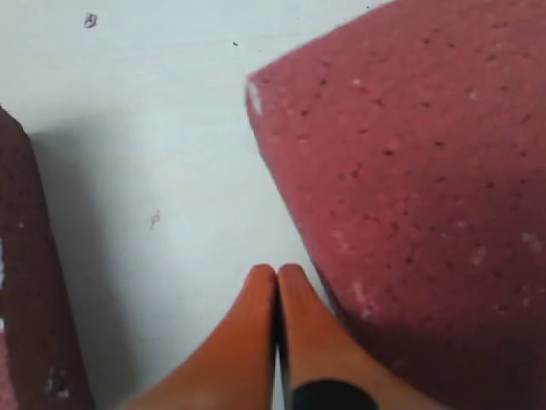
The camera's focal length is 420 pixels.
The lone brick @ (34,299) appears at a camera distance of 130 mm.
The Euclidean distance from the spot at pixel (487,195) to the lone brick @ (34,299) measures 130 mm.
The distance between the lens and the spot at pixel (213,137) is 181 mm.
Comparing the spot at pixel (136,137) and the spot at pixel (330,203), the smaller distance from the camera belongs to the spot at pixel (330,203).
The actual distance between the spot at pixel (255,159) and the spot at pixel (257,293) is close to 89 mm.
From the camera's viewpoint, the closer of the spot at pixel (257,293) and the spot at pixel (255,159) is the spot at pixel (257,293).
